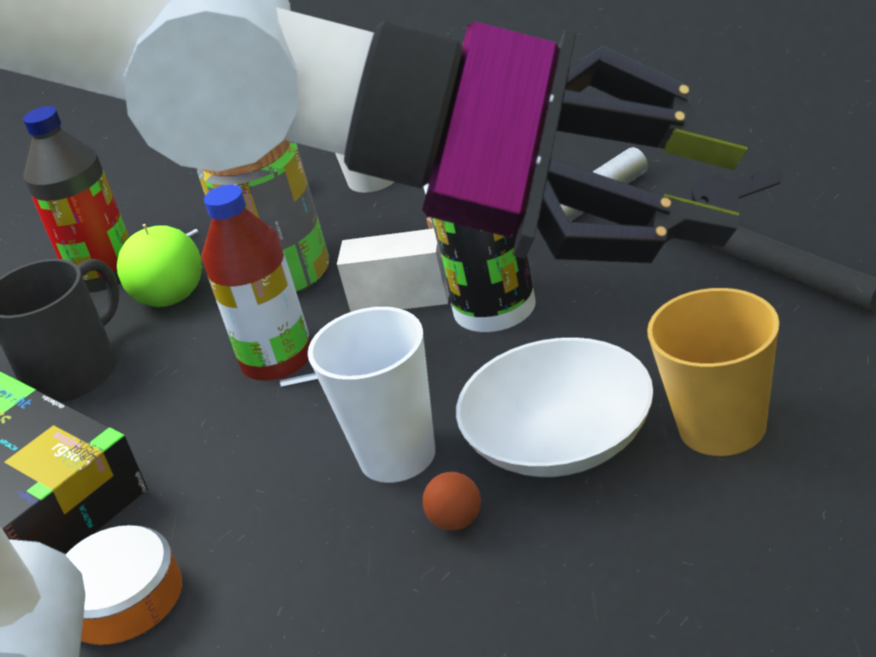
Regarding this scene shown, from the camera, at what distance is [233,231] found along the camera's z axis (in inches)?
42.08

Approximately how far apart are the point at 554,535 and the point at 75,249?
0.58 metres

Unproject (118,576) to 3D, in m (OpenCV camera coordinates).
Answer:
(-0.215, 0.167, 0.930)

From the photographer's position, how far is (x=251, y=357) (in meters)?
1.12

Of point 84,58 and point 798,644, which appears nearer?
point 84,58

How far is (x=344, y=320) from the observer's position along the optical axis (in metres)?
1.00

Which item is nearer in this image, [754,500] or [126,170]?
[754,500]

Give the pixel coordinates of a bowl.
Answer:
(555,405)

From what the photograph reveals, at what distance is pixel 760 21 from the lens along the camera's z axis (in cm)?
148.7

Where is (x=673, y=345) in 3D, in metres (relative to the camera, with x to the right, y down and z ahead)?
(0.166, 0.012, 0.973)

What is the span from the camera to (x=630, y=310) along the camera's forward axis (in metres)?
1.12

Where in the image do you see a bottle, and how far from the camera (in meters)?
[253,288], 1.084 meters

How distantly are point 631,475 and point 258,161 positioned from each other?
42.0 centimetres

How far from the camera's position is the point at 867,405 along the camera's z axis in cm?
97.3

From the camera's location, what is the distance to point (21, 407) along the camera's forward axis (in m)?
1.07

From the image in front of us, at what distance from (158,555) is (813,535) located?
435mm

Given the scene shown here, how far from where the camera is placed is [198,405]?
1127mm

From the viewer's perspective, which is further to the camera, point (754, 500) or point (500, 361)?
point (500, 361)

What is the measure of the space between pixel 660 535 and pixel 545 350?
0.19 metres
